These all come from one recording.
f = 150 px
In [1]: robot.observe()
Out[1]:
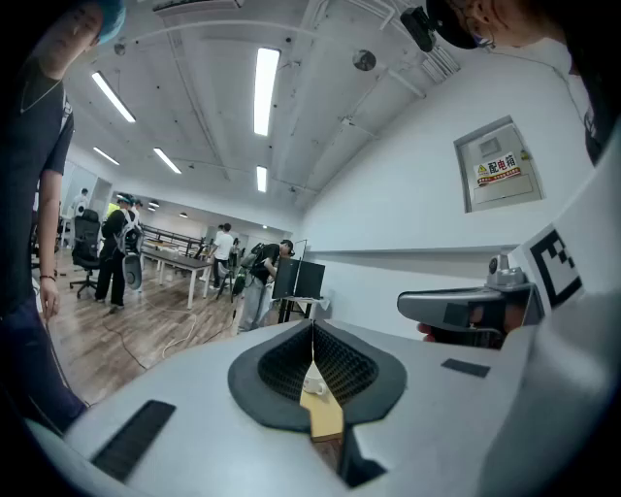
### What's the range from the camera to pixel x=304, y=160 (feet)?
Approximately 9.5 ft

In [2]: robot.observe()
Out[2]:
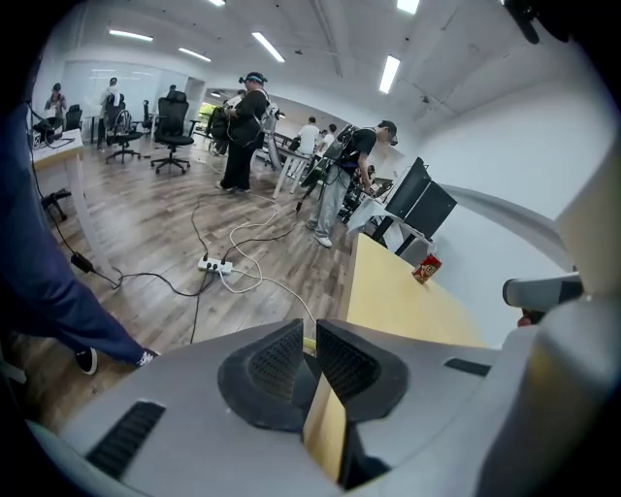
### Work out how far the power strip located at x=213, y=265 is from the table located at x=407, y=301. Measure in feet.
Approximately 3.4 ft

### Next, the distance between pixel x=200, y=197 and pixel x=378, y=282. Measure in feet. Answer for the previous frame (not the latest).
Approximately 18.3 ft

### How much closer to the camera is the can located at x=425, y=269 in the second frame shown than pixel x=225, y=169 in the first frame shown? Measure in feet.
11.3 ft

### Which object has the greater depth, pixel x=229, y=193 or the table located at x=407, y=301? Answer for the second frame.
Pixel x=229, y=193

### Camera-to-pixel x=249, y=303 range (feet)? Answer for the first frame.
Approximately 5.9 ft

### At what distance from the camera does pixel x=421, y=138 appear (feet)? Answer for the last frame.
Approximately 9.5 ft

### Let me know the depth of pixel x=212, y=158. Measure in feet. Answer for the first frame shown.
Approximately 11.0 ft

